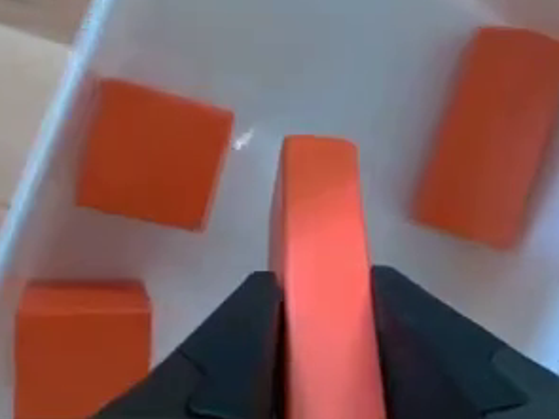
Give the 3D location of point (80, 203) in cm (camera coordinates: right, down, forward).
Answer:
(-5.2, -0.2, 15.8)

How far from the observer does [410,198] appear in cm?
19.7

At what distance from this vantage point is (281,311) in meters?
0.095

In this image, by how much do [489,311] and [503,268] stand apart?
0.013 metres

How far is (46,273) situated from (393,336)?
0.378ft

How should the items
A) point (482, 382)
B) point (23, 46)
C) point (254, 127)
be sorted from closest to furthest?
point (482, 382) → point (23, 46) → point (254, 127)

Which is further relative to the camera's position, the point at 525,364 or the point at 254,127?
the point at 254,127

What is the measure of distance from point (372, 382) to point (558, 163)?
0.118 meters

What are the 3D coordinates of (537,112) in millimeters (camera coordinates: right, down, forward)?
(73, -28, 175)

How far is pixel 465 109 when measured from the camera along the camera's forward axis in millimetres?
181

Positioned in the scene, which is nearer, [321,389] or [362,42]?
[321,389]

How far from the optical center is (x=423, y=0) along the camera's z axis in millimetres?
193

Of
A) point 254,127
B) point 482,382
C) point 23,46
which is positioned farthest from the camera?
point 254,127

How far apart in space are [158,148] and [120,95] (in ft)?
0.054

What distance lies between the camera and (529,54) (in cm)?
17.5

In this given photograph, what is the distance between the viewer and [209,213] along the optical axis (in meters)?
0.180

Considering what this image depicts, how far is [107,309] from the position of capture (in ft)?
0.482

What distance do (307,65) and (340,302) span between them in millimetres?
106

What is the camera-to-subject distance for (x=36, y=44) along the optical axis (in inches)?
6.24

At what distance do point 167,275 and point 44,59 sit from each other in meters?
0.069

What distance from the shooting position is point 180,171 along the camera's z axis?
0.162 m

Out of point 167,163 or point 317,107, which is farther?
point 317,107

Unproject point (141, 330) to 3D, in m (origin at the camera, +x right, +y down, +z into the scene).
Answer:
(-0.033, 0.029, 0.149)
